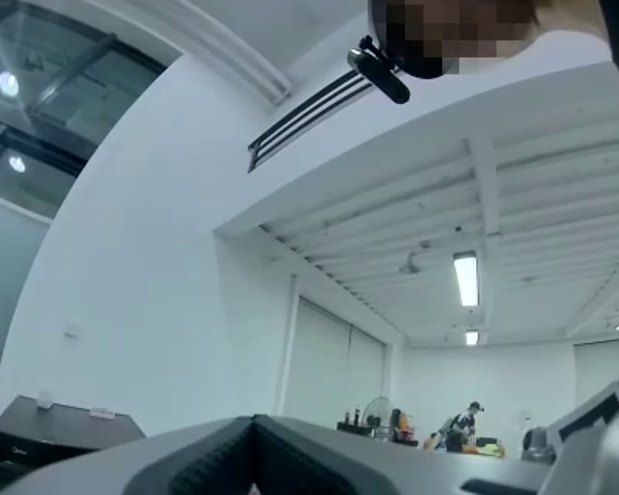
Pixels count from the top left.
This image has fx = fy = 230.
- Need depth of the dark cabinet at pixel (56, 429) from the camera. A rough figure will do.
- I'd say 31 centimetres.
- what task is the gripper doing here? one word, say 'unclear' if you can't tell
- unclear
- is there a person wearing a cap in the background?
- Yes, someone in a dark cap is at the far end of the room.
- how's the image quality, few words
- slightly soft, wide-angle distortion
